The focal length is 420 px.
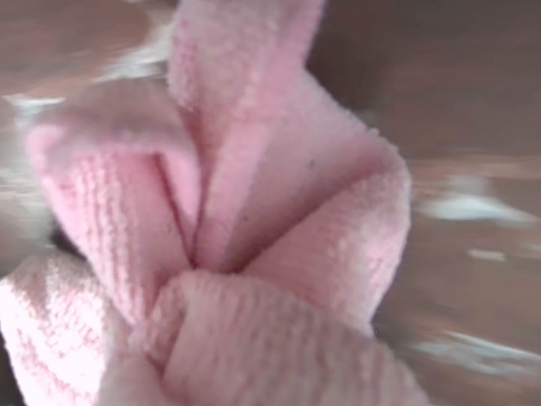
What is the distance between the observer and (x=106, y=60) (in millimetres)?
105

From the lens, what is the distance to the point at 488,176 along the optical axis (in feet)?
0.432

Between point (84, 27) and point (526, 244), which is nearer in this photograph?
point (84, 27)

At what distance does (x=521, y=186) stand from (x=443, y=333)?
52 mm

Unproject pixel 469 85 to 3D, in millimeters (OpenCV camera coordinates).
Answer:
(48, -29, 118)

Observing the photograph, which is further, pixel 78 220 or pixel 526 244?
pixel 526 244

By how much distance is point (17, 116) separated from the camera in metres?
0.111

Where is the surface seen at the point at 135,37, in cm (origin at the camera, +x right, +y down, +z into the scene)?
(-3.6, -4.1, 10.3)

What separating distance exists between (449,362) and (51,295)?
0.132m

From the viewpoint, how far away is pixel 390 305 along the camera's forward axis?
154mm

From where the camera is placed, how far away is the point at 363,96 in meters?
0.117

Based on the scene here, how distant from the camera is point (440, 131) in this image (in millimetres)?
124

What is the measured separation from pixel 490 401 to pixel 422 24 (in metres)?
0.127

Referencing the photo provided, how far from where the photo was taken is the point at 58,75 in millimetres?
106

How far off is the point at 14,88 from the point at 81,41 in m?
0.026

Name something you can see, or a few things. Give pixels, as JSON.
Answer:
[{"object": "bunched pink microfibre cloth", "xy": [224, 251]}]

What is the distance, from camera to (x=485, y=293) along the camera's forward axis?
0.501 ft
